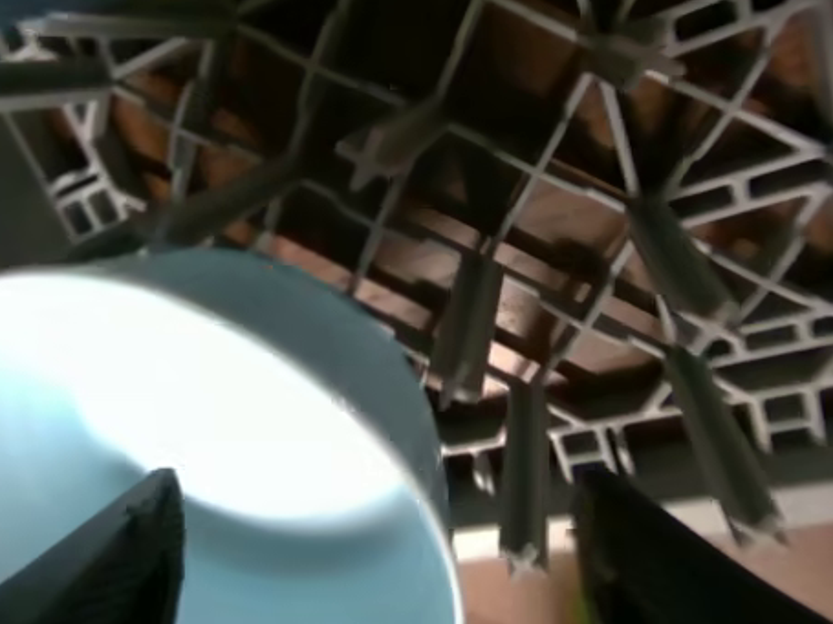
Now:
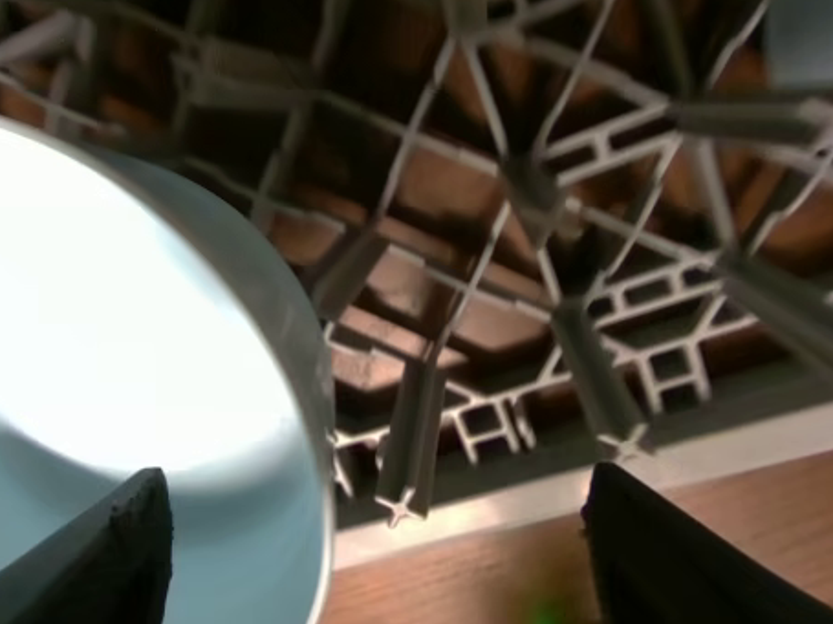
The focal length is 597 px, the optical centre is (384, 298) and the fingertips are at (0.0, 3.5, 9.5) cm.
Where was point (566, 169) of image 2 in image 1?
[699, 212]
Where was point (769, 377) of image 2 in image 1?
out of view
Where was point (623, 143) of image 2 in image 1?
[765, 190]
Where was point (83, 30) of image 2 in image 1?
[205, 50]
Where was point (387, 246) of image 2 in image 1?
[502, 277]
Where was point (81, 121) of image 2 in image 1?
[198, 141]
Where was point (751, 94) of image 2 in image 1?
out of view
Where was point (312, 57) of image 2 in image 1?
[438, 87]
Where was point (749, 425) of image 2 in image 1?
out of view
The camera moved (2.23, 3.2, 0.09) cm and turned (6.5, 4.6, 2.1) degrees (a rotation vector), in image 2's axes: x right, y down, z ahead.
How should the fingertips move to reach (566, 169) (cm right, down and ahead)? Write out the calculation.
Match in image 1: (699, 212)
Lens distortion: small
Without the rotation = (699, 212) rotated by (-6.5, -4.6, -2.1) degrees = (635, 272)
Disparity in y = 272 - 169 = 103 px
Pixels from centre = 272 - 298 = -26 px
Depth = (focal length * move down - pixels from centre * move ahead) / disparity = (597 * 3.2 - (-26) * 0.09) / 103 = (1910.4 - (-2.34)) / 103 = 1912.74 / 103 = 18.6 cm
Right of the camera = (x - centre x) * depth / focal length = (566 - 384) * 18.6 / 597 = 5.7 cm
Down from the camera = (y - centre y) * depth / focal length = (169 - 298) * 18.6 / 597 = -4.0 cm
Offset = (right, down, depth) - fingertips = (5.7, -4.0, 18.6) - (0.0, 3.5, 9.5) = (5.7, -7.5, 9.1) cm
Between the fingers? no
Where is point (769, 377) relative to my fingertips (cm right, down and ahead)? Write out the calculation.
Match in image 1: out of view, so can't triangulate
Estimated depth: about 20.2 cm
Right of the camera: about 13.2 cm
Down from the camera: about 2.7 cm
Offset = (right, down, depth) - fingertips = (13.2, 2.7, 20.2) - (0.0, 3.5, 9.5) = (13.2, -0.8, 10.7) cm
Between the fingers? no
